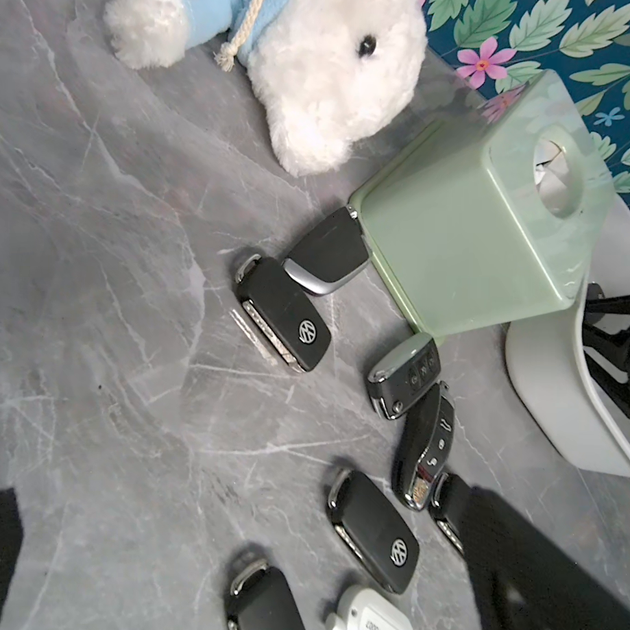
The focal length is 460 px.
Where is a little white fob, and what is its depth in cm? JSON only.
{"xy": [369, 628], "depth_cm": 23.9}
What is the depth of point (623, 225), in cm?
47.8
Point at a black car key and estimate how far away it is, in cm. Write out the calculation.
Pixel: (374, 530)
Endpoints: (335, 482), (411, 576)
Apparent size = √((411 - 335)² + (576 - 482)²) = 121 px
Physical size ≈ 6.7 cm
Depth = focal length × physical size / apparent size = 460 × 6.7 / 121 = 25.5 cm
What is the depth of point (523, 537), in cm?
7.7
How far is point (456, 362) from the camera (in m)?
0.357
